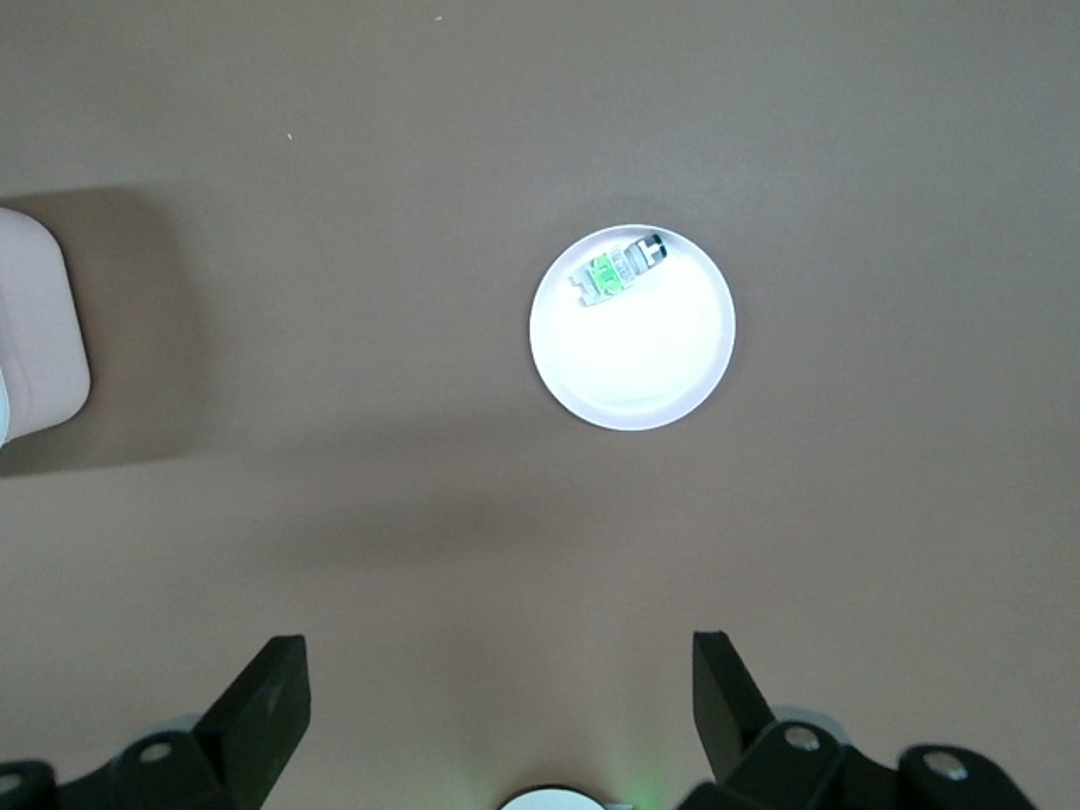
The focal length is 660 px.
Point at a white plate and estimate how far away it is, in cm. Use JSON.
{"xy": [650, 363], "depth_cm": 60.5}
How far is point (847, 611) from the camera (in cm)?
64.4
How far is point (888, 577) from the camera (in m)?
0.638
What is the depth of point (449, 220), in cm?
59.3
